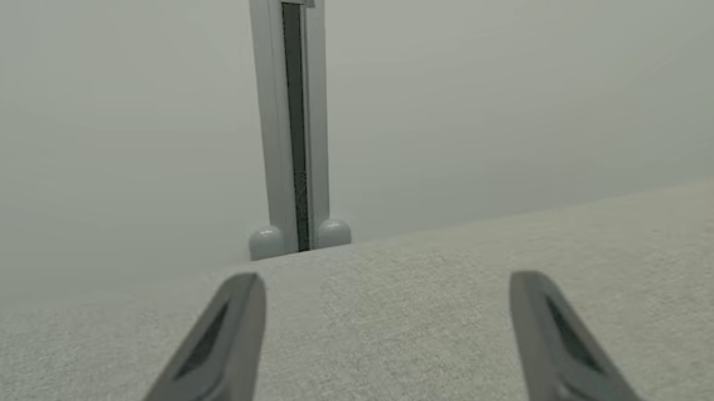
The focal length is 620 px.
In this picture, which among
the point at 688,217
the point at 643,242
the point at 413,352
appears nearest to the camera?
the point at 413,352

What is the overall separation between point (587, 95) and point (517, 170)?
0.127 metres

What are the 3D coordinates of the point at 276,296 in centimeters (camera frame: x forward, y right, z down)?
(32.7, -4.2, 5.1)

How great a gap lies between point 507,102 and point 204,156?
35.2 centimetres

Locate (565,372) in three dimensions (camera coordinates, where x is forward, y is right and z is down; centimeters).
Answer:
(7.8, 2.7, 2.3)

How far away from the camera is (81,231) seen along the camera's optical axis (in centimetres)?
63.6

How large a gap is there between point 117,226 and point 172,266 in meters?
0.071

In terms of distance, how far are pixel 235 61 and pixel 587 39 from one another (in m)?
0.412

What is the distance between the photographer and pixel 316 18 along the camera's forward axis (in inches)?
24.92

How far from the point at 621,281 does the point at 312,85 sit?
1.372 ft

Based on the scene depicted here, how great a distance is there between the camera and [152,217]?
0.657m

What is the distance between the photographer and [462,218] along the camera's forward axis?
782 mm

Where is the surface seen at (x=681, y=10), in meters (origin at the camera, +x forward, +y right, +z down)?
(0.764, 0.406, -0.238)

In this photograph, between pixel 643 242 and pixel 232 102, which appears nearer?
pixel 643 242

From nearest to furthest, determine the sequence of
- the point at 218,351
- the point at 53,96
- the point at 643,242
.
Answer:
the point at 218,351 < the point at 643,242 < the point at 53,96

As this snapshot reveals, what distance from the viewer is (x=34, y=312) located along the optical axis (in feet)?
1.057

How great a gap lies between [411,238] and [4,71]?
403mm

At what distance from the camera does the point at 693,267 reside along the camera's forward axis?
33.6 cm

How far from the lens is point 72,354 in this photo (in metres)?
0.281

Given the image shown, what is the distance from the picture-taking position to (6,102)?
57.2cm

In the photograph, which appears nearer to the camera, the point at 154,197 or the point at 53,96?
the point at 53,96

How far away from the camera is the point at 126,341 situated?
0.950 feet

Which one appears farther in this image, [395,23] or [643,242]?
[395,23]
